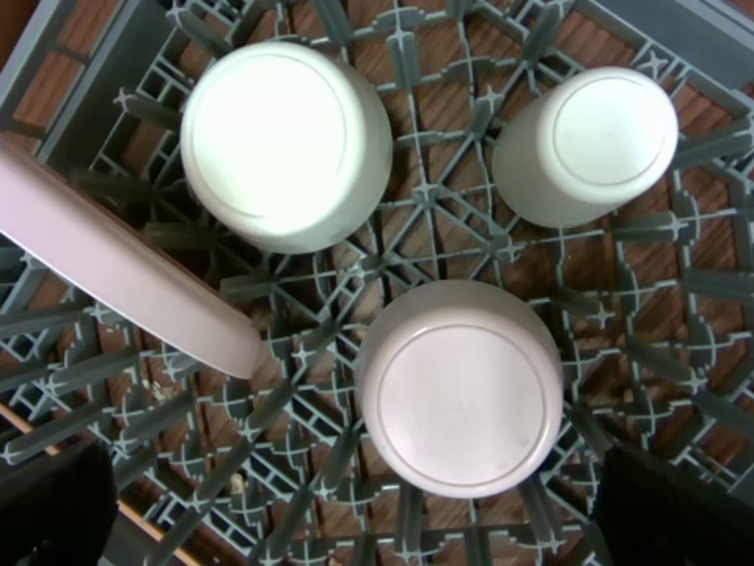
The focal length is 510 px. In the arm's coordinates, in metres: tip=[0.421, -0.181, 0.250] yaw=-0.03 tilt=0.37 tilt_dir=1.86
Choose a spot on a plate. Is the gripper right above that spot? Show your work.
Plate: at (79, 236)
Spot straight below the gripper: (397, 325)
Offset right in the image: about -0.102 m
Offset up in the image: about 0.044 m
Image right, in the arm's axes = (cos(yaw), sin(yaw)) = (cos(-0.03), sin(-0.03)) = (1.000, -0.030)
Image up, in the arm's axes = (-sin(yaw), cos(yaw)) = (0.030, 1.000)
Move = offset right * image right + offset up * image up = -0.102 * (1.000, -0.030) + 0.044 * (0.030, 1.000) = (-0.101, 0.047) m
Goal = tip + move = (0.421, -0.181) + (-0.101, 0.047) = (0.320, -0.134) m
Distance to move = sqrt((-0.101)^2 + 0.047^2) = 0.111 m
Lined up (within 0.02 m)? 0.111 >= 0.02, so no
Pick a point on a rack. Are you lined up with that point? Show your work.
Rack: at (737, 316)
Spot straight below the gripper: (397, 325)
Offset right in the image: about 0.203 m
Offset up in the image: about -0.003 m
Image right, in the arm's axes = (cos(yaw), sin(yaw)) = (cos(-0.03), sin(-0.03)) = (1.000, -0.030)
Image up, in the arm's axes = (-sin(yaw), cos(yaw)) = (0.030, 1.000)
Move = offset right * image right + offset up * image up = 0.203 * (1.000, -0.030) + (-0.003) * (0.030, 1.000) = (0.203, -0.009) m
Goal = tip + move = (0.421, -0.181) + (0.203, -0.009) = (0.624, -0.190) m
Distance to move = sqrt(0.203^2 + (-0.009)^2) = 0.203 m
Lined up (within 0.02 m)? 0.203 >= 0.02, so no
